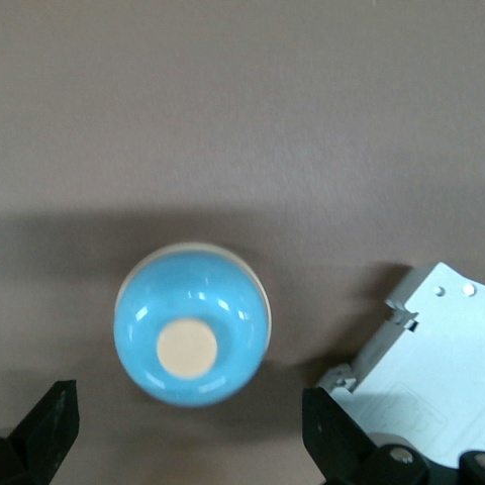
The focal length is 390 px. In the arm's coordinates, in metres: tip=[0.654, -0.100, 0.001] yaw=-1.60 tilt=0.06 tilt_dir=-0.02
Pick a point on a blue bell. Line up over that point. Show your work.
Blue bell: pixel (192, 337)
Where the gripper would land: (191, 386)
Offset right in the image ≈ 0.002 m
Offset up in the image ≈ 0.031 m
Image right, in the arm's axes = (cos(yaw), sin(yaw)) = (cos(-1.60), sin(-1.60)) = (-0.029, -1.000)
Image up, in the arm's axes = (-sin(yaw), cos(yaw)) = (1.000, -0.029)
Move = offset right * image right + offset up * image up = 0.002 * (-0.029, -1.000) + 0.031 * (1.000, -0.029) = (0.031, -0.003) m
Goal = tip + move = (0.654, -0.100) + (0.031, -0.003) = (0.685, -0.103) m
Length of the move = sqrt(0.031^2 + (-0.003)^2) = 0.031 m
Lined up before the move (within 0.02 m)? 0.031 >= 0.02, so no
